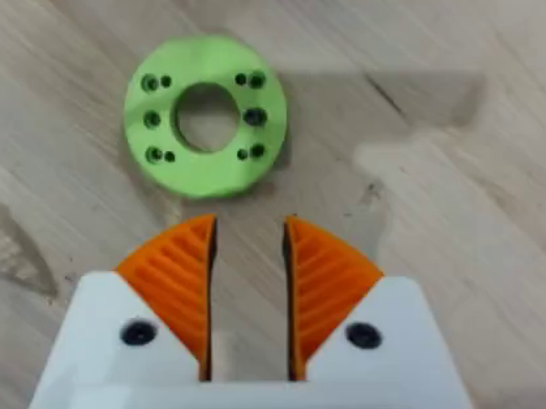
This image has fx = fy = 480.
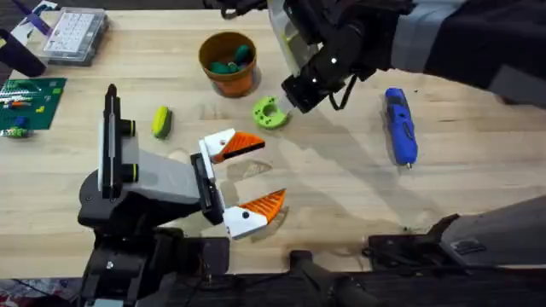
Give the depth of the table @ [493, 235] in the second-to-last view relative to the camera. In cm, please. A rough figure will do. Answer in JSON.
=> {"value_cm": 30}
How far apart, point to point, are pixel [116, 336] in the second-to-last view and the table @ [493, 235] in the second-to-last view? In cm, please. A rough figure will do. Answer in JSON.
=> {"value_cm": 25}
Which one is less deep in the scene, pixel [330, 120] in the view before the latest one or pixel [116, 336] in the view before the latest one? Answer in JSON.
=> {"value": "pixel [116, 336] in the view before the latest one"}
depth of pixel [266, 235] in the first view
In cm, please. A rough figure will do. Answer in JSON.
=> {"value_cm": 29}
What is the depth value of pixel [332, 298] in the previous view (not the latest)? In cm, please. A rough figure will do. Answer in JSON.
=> {"value_cm": 16}
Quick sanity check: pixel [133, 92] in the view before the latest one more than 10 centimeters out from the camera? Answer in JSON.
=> {"value": true}
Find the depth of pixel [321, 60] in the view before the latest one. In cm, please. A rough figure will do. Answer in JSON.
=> {"value_cm": 27}
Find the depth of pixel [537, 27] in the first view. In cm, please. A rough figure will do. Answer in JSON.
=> {"value_cm": 28}
